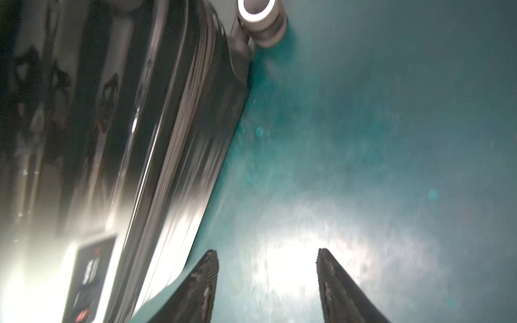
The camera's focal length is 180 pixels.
What depth does the camera see the wheel at [258, 13] at?

210 millimeters

Need the left-right offset of the wheel at [258, 13] wrt the fingertips.

Left by 2 millimeters

The wheel at [258, 13]: how far above or below the gripper axis, as the wrist camera sees it?

Up by 136 millimeters

